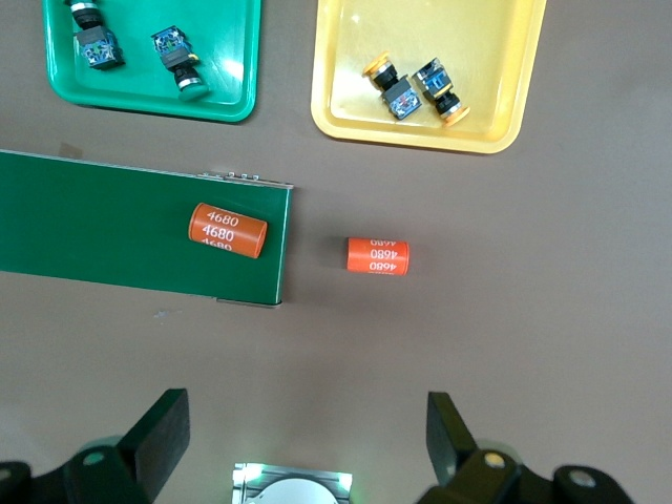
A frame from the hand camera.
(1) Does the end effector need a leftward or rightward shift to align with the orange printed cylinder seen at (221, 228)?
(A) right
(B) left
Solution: (B) left
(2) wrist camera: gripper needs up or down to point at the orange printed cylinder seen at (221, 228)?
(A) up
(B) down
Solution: (A) up
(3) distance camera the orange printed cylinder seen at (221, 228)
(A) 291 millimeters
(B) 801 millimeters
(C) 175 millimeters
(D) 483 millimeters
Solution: (D) 483 millimeters
